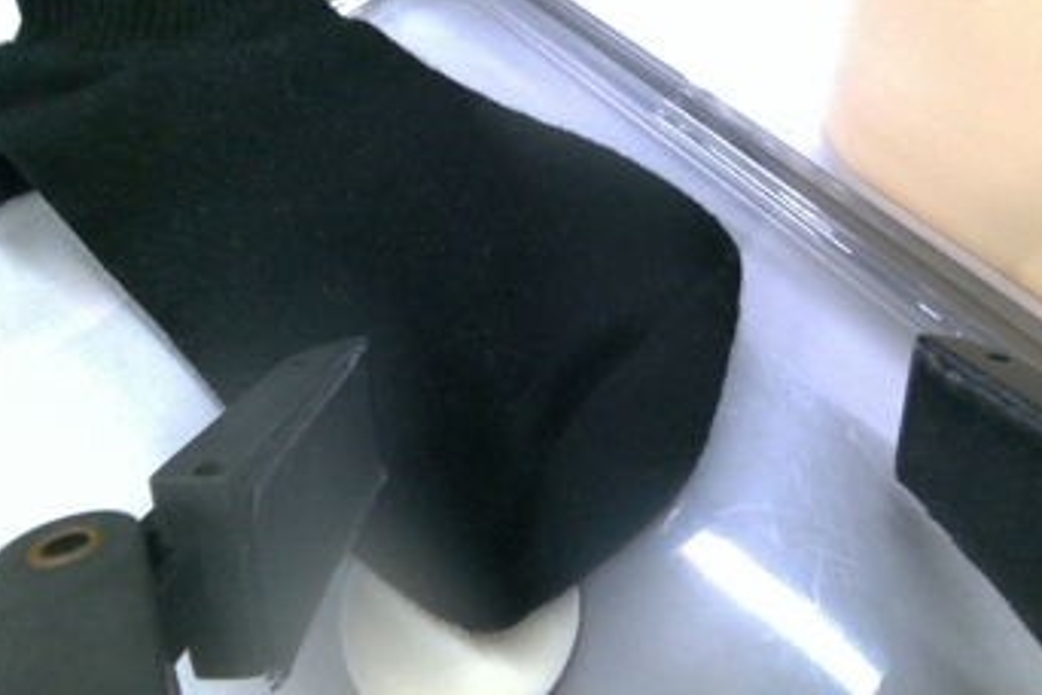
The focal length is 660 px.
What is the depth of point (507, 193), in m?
0.123
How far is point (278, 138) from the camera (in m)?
0.142
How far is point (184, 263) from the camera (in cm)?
12.4
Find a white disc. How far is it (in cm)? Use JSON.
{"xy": [455, 650], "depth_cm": 9.4}
